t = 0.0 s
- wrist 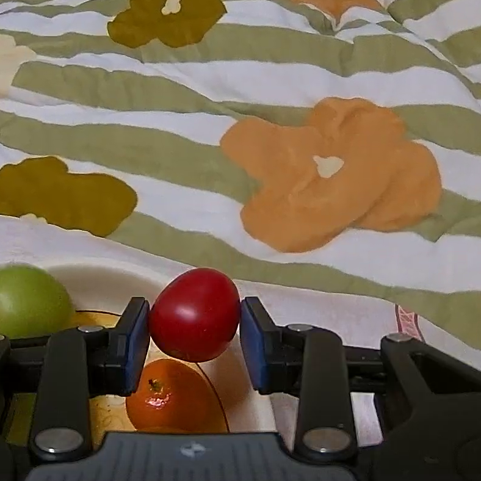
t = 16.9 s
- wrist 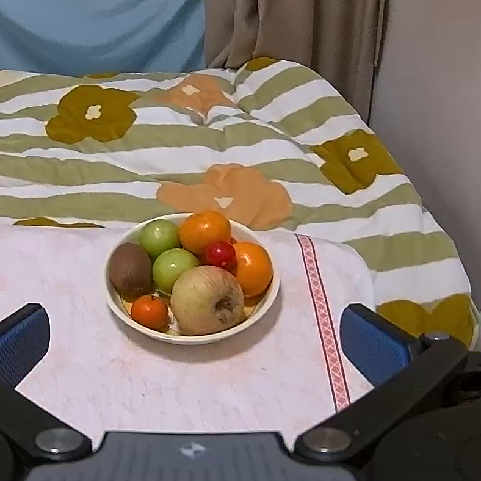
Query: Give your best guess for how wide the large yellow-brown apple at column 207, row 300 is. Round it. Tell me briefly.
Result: 7 centimetres or so.
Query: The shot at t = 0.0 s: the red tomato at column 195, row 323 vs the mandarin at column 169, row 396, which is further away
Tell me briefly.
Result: the mandarin
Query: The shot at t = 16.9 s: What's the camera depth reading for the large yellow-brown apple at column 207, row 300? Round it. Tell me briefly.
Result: 42 centimetres or so.
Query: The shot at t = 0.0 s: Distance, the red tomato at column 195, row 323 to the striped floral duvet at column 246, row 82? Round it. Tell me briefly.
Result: It comes to 56 centimetres.
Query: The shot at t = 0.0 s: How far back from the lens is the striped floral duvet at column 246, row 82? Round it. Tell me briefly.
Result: The depth is 65 centimetres.
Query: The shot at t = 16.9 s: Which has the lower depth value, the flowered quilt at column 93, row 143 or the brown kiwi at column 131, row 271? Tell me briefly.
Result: The brown kiwi is closer.
